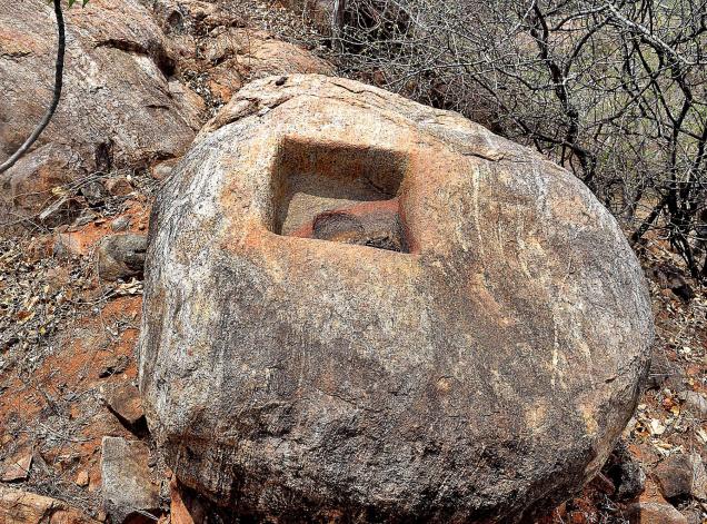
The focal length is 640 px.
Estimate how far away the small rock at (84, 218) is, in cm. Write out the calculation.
Opposite edges: (72, 226), (96, 214)
Physical size ≈ 15.6 cm
Apparent size = sqrt((96 - 72)^2 + (226 - 214)^2) = 27 px
Distance = focal length * physical size / apparent size = 640 * 15.6 / 27 = 369.8 cm
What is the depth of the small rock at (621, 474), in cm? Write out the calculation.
Opposite edges: (616, 444), (639, 495)
Physical size ≈ 24.8 cm
Apparent size = sqrt((639 - 616)^2 + (495 - 444)^2) = 56 px
Distance = focal length * physical size / apparent size = 640 * 24.8 / 56 = 283.4 cm
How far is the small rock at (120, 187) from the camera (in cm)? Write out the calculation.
Opposite edges: (105, 186), (132, 186)
Physical size ≈ 16.3 cm
Apparent size = 132 - 105 = 27 px
Distance = focal length * physical size / apparent size = 640 * 16.3 / 27 = 386.4 cm
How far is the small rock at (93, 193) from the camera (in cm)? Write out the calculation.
Opposite edges: (93, 180), (93, 207)
Physical size ≈ 15.9 cm
Apparent size = 207 - 180 = 27 px
Distance = focal length * physical size / apparent size = 640 * 15.9 / 27 = 376.9 cm
